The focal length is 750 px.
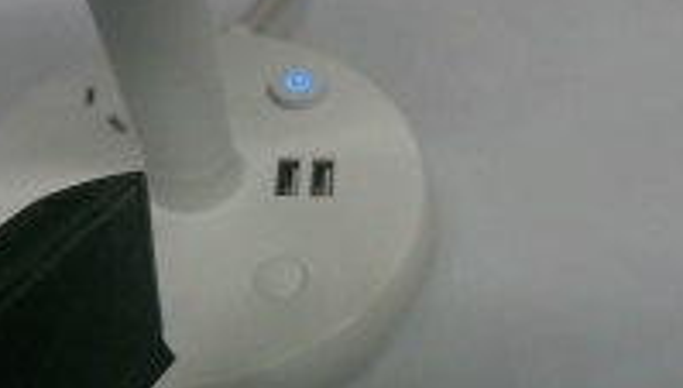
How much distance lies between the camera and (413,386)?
187 millimetres

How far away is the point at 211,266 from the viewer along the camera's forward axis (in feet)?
0.58

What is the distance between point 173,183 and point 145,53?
0.127 feet

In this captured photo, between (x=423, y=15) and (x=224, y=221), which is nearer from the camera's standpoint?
(x=224, y=221)

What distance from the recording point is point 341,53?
0.27 m

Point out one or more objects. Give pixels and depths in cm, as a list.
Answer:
- plain round button (276, 276): 17.4 cm
- blue-lit power button (296, 80): 21.2 cm

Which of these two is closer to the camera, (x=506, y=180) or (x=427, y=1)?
(x=506, y=180)

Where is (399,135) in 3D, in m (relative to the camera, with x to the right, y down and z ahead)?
(0.016, -0.016, 0.202)

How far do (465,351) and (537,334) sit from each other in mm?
20

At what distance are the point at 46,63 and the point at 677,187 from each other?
0.705ft

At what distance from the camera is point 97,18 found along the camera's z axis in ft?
0.49

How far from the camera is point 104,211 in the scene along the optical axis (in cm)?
8.5

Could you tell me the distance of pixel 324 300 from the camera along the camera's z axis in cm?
17.1

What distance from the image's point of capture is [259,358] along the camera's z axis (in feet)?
0.53

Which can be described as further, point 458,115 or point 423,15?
point 423,15

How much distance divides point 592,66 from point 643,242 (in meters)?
0.08

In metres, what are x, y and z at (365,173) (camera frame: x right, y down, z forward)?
(0.007, -0.005, 0.193)

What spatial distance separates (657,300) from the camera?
0.657 feet
